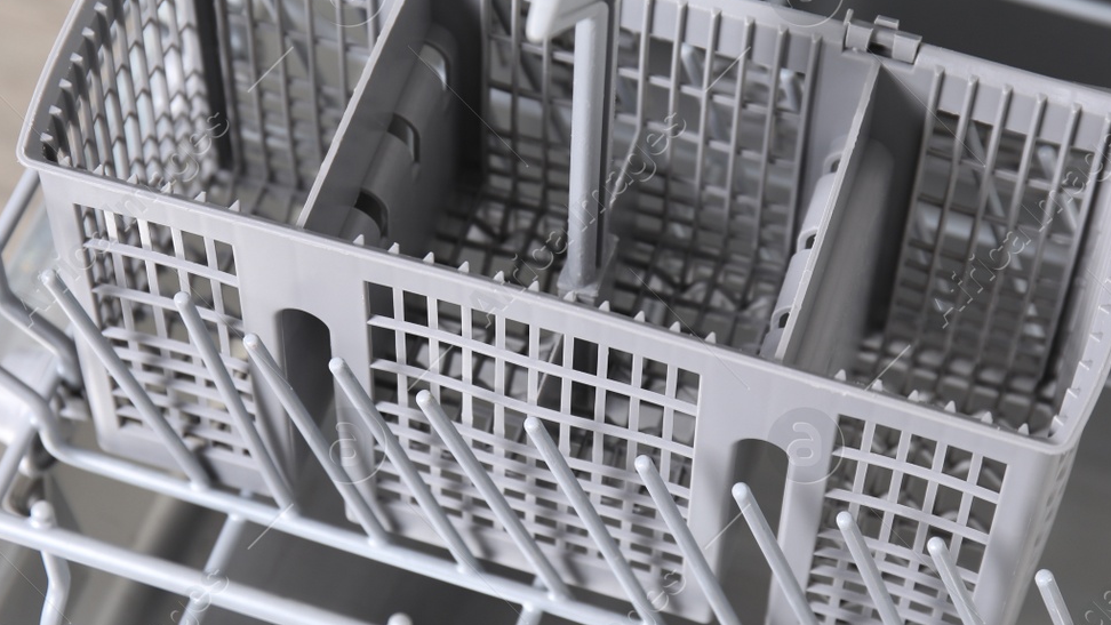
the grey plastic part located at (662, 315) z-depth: 58 centimetres
